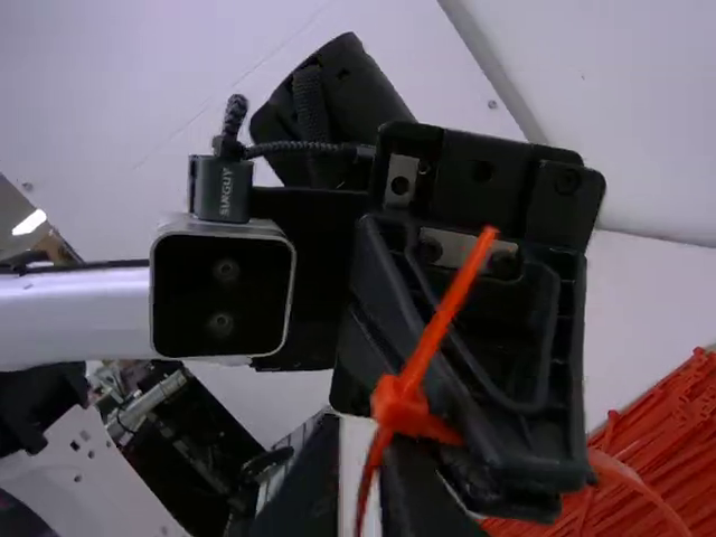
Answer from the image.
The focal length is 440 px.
From the viewpoint of this photo, point <697, 260> is 58.8 centimetres away.
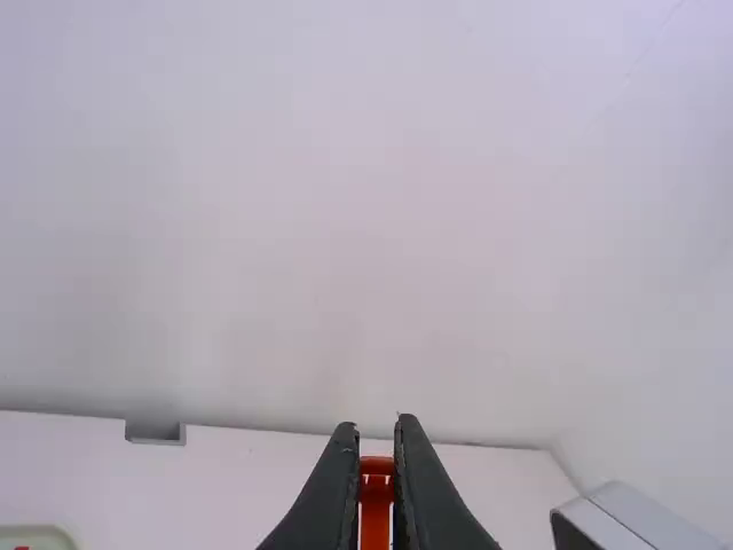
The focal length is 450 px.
From the viewpoint of this photo, point <557, 166> is 57.7 centimetres away.
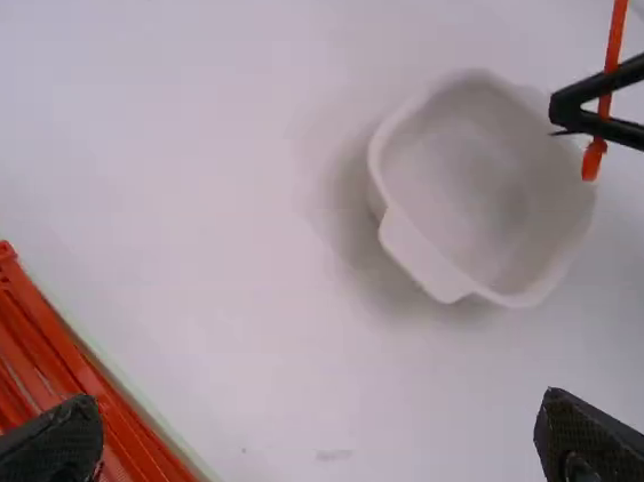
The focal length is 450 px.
From the viewpoint of this photo, point <543, 302> is 31.6 centimetres away.
